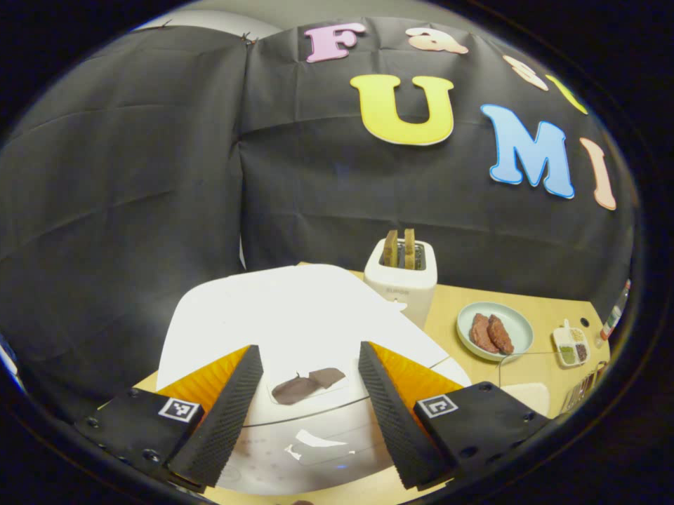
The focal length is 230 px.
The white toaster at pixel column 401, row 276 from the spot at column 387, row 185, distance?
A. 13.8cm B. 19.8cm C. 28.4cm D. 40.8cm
D.
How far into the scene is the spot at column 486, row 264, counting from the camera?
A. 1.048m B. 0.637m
B.
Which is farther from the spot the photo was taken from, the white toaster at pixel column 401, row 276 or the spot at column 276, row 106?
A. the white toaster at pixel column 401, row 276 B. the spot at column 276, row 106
B.
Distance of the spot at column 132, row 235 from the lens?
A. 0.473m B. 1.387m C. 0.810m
A.
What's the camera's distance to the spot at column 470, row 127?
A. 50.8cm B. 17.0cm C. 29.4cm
A.
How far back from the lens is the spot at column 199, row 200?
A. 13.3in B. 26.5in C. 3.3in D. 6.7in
B.
